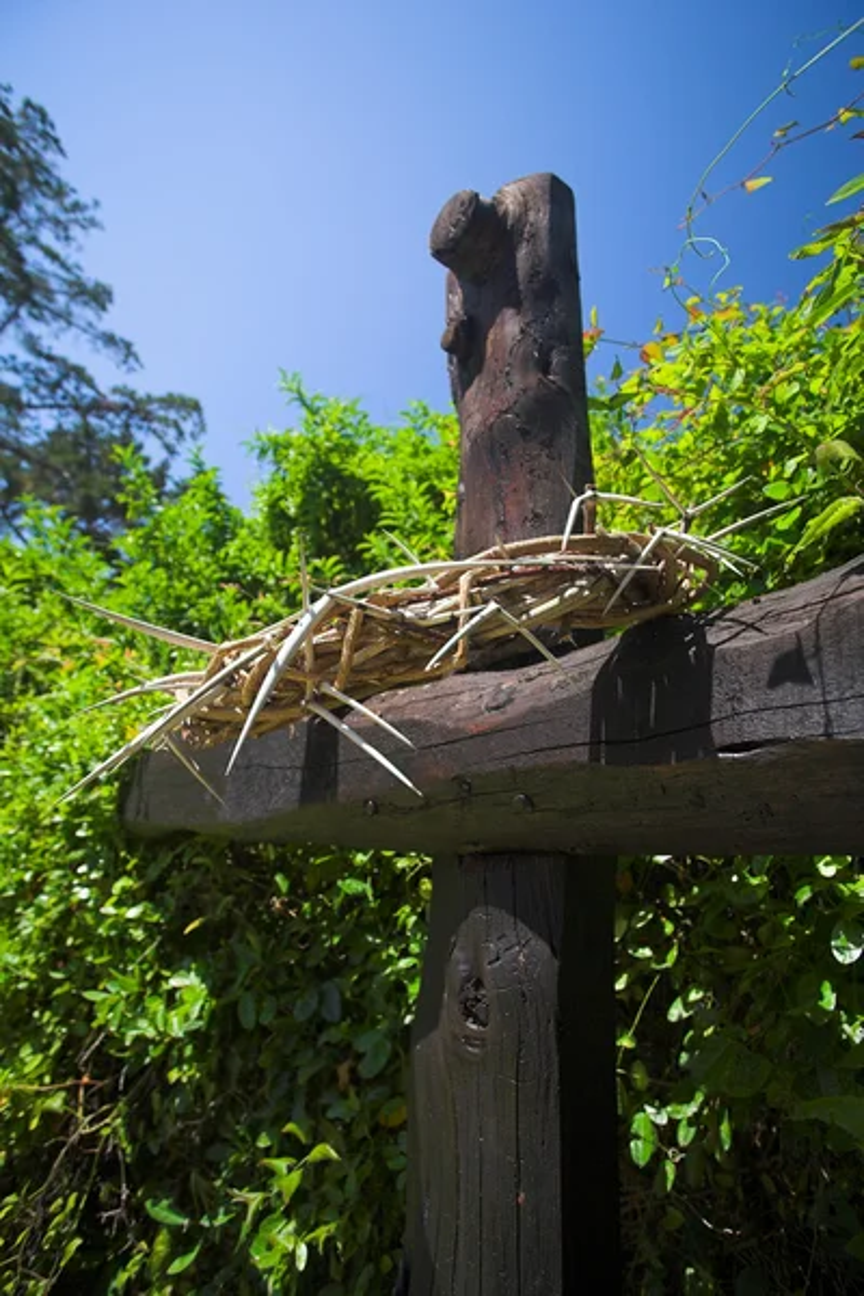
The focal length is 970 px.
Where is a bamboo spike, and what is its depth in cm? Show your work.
Position in the image: (163, 722)
Opposite edges: (61, 800), (260, 646)
Size in the image = √((260 − 61)² + (800 − 646)²) = 252 px
Actual size ≈ 11.4 cm
Depth = focal length × actual size ÷ size in the image = 970 × 11.4 ÷ 252 = 43.9 cm
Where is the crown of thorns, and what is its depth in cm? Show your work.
Position in the image: (422, 627)
Opposite edges: (65, 795), (785, 504)
Size in the image = √((785 − 65)² + (795 − 504)²) = 777 px
Actual size ≈ 34.7 cm
Depth = focal length × actual size ÷ size in the image = 970 × 34.7 ÷ 777 = 43.3 cm
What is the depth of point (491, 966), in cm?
50.1
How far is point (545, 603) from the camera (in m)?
0.411
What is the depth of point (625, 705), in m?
0.405
